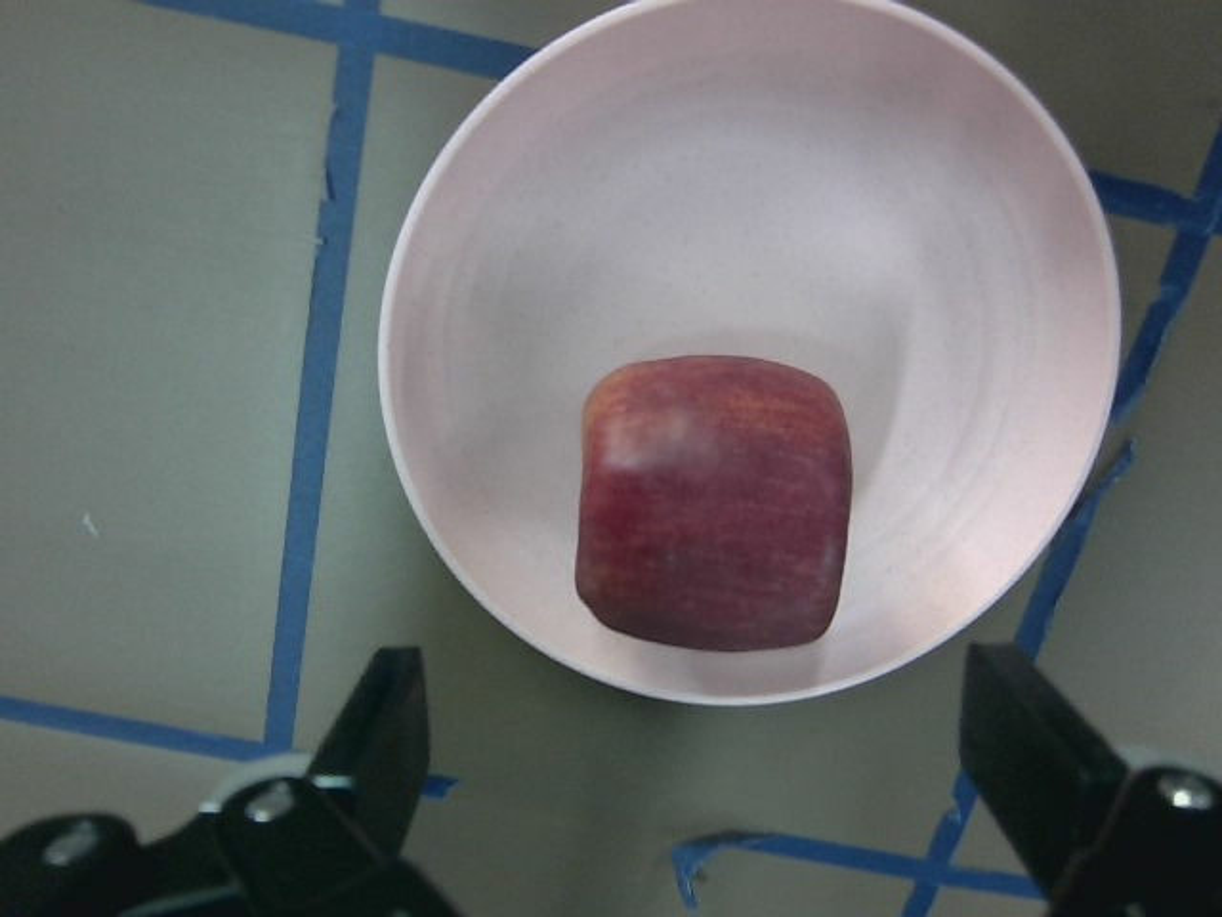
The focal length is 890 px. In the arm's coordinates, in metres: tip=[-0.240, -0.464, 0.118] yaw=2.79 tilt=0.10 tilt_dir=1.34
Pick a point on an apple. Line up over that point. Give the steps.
Apple: pixel (715, 457)
Spot straight below the gripper: (679, 572)
Error right in the picture ~ 0.009 m
Error up in the picture ~ 0.025 m
Picture right, in the arm's axes = (cos(yaw), sin(yaw)) = (cos(2.79), sin(2.79)) = (-0.939, 0.344)
Picture up, in the arm's axes = (-sin(yaw), cos(yaw)) = (-0.344, -0.939)
Move = error right * picture right + error up * picture up = 0.009 * (-0.939, 0.344) + 0.025 * (-0.344, -0.939) = (-0.017, -0.020) m
New position = tip + move = (-0.240, -0.464) + (-0.017, -0.020) = (-0.257, -0.484) m
Length of the move = sqrt((-0.017)**2 + (-0.020)**2) = 0.026 m
Lined up already (within 0.02 m)? 0.026 >= 0.02, so no
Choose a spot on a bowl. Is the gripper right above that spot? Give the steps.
Bowl: pixel (816, 186)
Spot straight below the gripper: (679, 572)
Error right in the picture ~ 0.042 m
Error up in the picture ~ 0.081 m
Picture right, in the arm's axes = (cos(yaw), sin(yaw)) = (cos(2.79), sin(2.79)) = (-0.939, 0.344)
Picture up, in the arm's axes = (-sin(yaw), cos(yaw)) = (-0.344, -0.939)
Move = error right * picture right + error up * picture up = 0.042 * (-0.939, 0.344) + 0.081 * (-0.344, -0.939) = (-0.067, -0.062) m
New position = tip + move = (-0.240, -0.464) + (-0.067, -0.062) = (-0.307, -0.526) m
Length of the move = sqrt((-0.067)**2 + (-0.062)**2) = 0.091 m
Lined up (within 0.02 m)? 0.091 >= 0.02, so no
